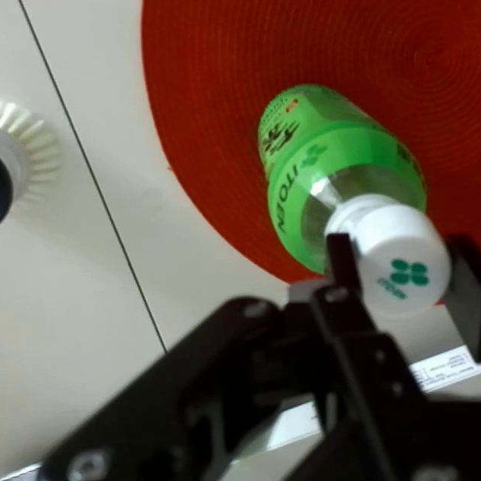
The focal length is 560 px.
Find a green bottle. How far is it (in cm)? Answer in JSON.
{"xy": [345, 178], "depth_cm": 20.9}
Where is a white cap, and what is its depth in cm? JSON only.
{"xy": [399, 244], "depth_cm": 16.2}
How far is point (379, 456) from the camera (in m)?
0.073
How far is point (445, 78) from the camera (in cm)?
37.1
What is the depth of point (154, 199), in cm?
37.8
